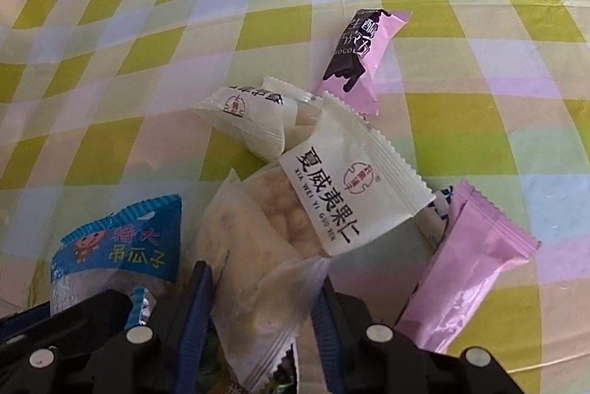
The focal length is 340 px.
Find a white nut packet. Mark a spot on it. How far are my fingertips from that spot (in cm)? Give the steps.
Where the fingertips would meet: pixel (263, 282), depth: about 12.9 cm
White nut packet: pixel (257, 116), depth: about 14.1 cm
Forward = object depth - fingertip depth = 14.1 - 12.9 = 1.2 cm
Right of the fingertips: about -0.3 cm
Down from the fingertips: about -6.8 cm
Total distance = sqrt(forward^2 + right^2 + down^2) = sqrt(1.2^2 + (-0.3)^2 + (-6.8)^2) = 6.9 cm
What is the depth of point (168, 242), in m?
0.14
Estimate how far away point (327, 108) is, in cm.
14.1
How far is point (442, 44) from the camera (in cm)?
18.6
